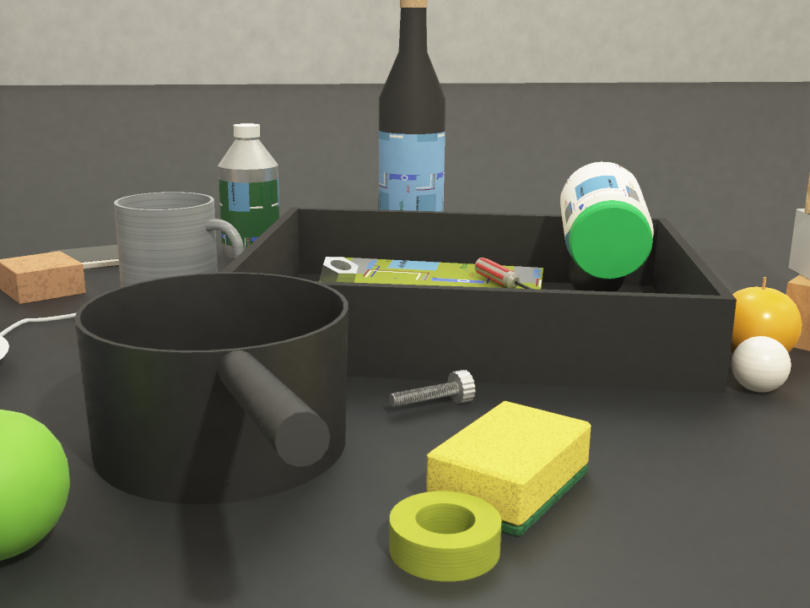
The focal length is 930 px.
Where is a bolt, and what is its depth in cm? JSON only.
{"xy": [454, 389], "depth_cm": 68.3}
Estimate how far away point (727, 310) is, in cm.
69.7
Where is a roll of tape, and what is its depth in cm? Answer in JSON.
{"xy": [445, 549], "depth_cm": 46.6}
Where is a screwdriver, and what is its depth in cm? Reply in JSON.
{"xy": [498, 274], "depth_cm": 88.7}
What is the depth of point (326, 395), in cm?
56.9
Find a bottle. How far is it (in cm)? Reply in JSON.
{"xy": [247, 187], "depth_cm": 107.0}
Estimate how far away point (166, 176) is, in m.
1.660
